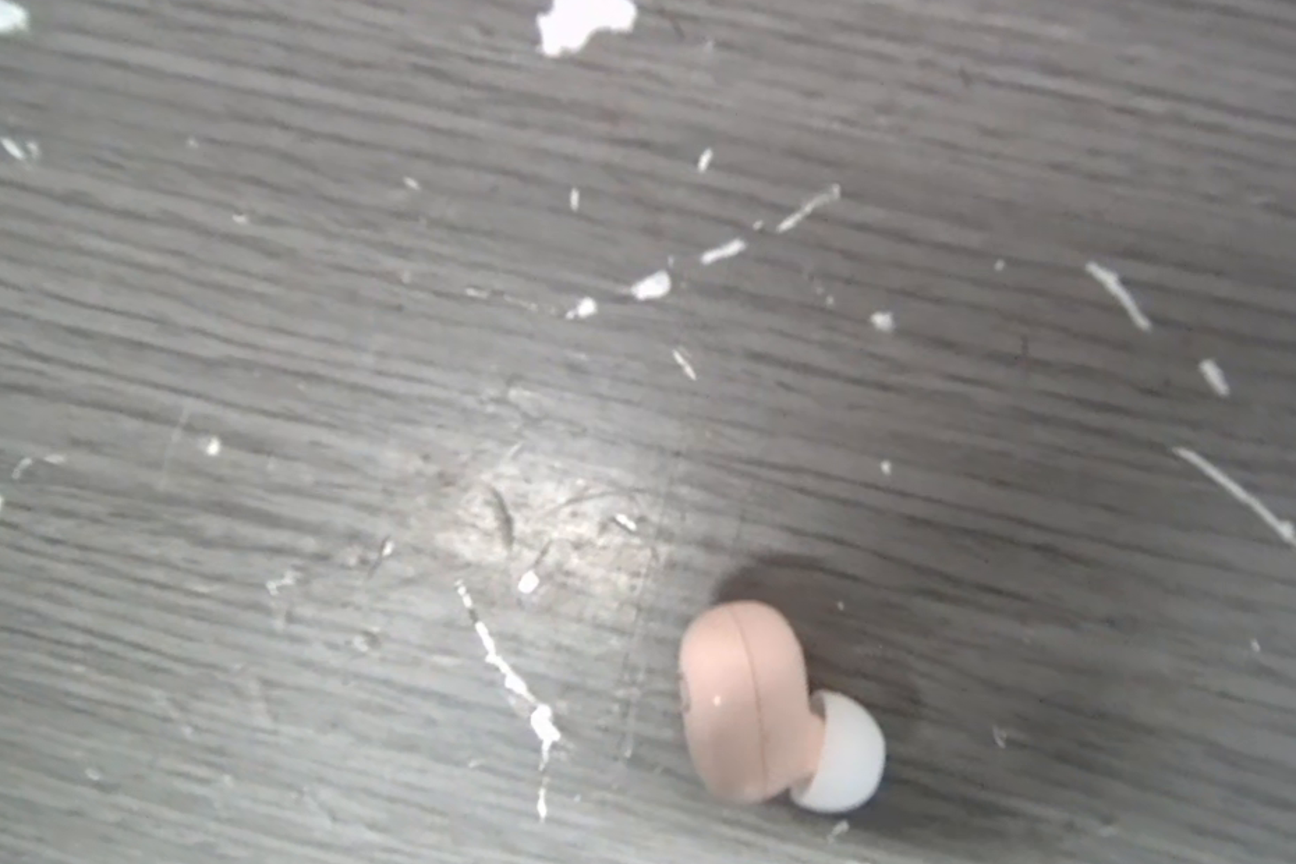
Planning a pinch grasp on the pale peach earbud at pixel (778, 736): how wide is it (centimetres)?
1.6 centimetres

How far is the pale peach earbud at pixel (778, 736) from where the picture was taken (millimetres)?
105 millimetres

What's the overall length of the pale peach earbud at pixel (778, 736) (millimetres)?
28 millimetres

